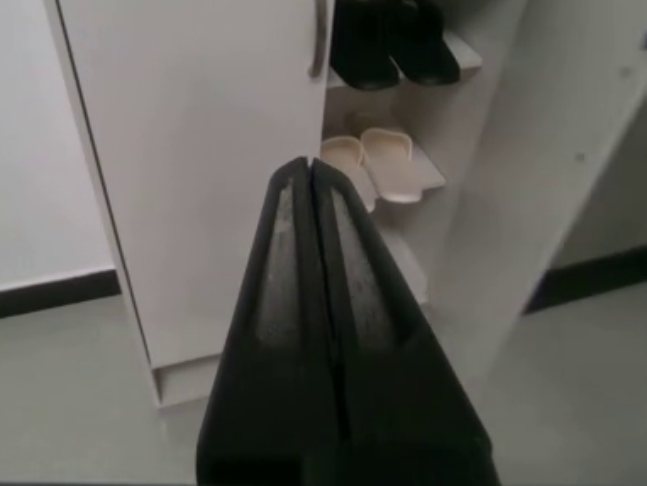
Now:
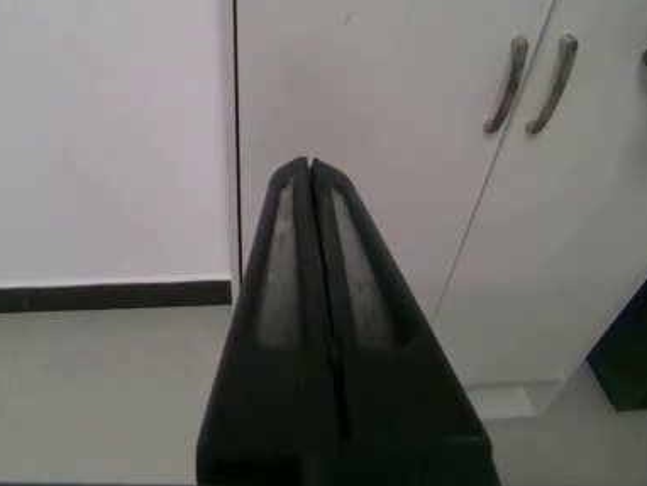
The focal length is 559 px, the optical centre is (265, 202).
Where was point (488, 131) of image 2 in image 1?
[312, 75]
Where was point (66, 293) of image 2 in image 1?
out of view
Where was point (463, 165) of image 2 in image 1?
[298, 111]
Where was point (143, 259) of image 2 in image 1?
[36, 261]
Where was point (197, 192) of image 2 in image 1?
[78, 184]
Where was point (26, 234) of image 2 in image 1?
out of view
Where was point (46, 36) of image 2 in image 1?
out of view
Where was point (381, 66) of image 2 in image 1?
[202, 26]
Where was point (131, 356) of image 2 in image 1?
[38, 359]
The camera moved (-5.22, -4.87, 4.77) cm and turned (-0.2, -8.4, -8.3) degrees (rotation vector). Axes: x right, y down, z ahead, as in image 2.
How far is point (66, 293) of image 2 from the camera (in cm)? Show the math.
In image 1: out of view, so can't triangulate
Depth by eye ~ 101.9 cm
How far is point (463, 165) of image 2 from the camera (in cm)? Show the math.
In image 1: (298, 111)
Lens distortion: small
Without the rotation = (298, 111) rotated by (0.2, 8.4, 8.3) degrees = (395, 119)
Shift in x = 395 - 463 = -68 px
Pixels from centre = 395 - 265 = 130 px
Depth = (focal length * move right - pixels from centre * move ahead) / shift = (559 * (-5.22) - 130 * 4.77) / (-68) = (-2917.98 - 620.1) / (-68) = -3538.08 / (-68) = 52.0 cm
